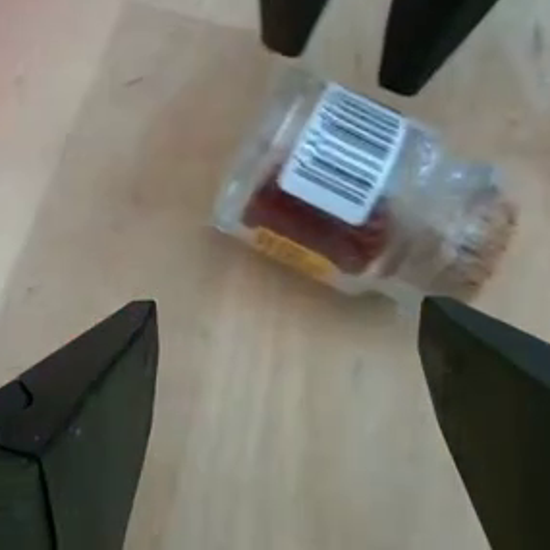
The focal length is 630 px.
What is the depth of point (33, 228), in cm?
14.9
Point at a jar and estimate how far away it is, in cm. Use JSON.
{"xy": [350, 199], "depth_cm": 12.3}
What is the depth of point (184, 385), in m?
0.14
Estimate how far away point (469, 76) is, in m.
0.19
